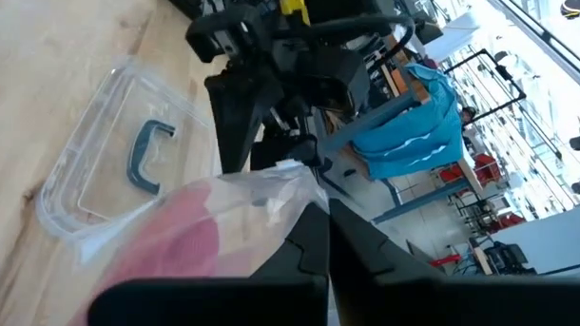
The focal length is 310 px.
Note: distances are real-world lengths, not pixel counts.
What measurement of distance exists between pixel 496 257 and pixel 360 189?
1.404m

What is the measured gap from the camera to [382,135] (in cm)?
177.4

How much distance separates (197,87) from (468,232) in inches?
196.49

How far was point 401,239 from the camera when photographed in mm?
3347

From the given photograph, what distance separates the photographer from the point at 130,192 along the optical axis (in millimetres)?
332

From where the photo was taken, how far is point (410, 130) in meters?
1.694

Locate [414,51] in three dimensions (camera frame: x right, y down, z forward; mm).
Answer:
(741, -664, 1831)

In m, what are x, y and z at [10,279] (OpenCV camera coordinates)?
(-0.202, 0.085, 0.223)

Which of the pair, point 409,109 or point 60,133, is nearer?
point 60,133

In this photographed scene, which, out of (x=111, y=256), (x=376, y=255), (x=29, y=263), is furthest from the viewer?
(x=111, y=256)

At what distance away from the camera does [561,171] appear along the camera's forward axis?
12.328 feet

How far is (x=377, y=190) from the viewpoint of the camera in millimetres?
3572

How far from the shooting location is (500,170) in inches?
161.66

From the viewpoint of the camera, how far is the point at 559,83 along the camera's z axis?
3643 millimetres

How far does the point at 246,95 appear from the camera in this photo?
9.15 inches

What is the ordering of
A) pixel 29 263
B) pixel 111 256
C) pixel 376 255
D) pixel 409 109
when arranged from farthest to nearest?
pixel 409 109 > pixel 111 256 > pixel 29 263 > pixel 376 255

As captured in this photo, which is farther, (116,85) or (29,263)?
(116,85)

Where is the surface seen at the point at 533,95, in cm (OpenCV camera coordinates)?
(311.7, -86.1, 388.4)

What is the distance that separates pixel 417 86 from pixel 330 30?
146.0cm

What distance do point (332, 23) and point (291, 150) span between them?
0.116m

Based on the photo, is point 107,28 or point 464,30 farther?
point 464,30

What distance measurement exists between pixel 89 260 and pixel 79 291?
26 millimetres

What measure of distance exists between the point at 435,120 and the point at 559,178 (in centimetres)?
341.4
